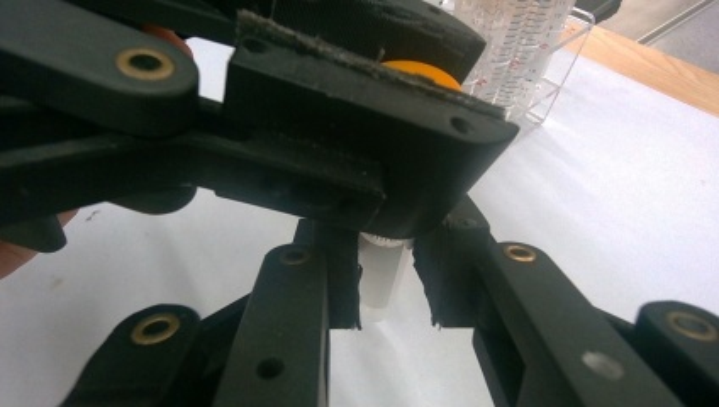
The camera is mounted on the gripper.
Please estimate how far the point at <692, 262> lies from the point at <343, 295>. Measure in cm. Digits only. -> 21
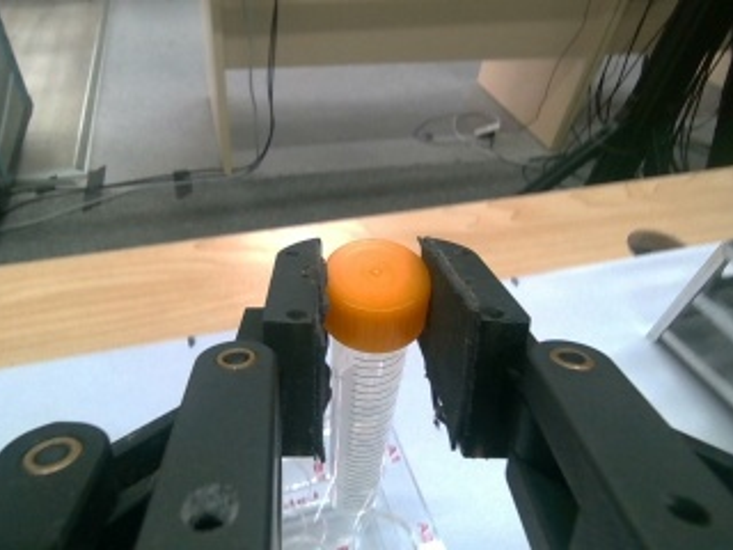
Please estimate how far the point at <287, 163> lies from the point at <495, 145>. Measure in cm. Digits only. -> 76
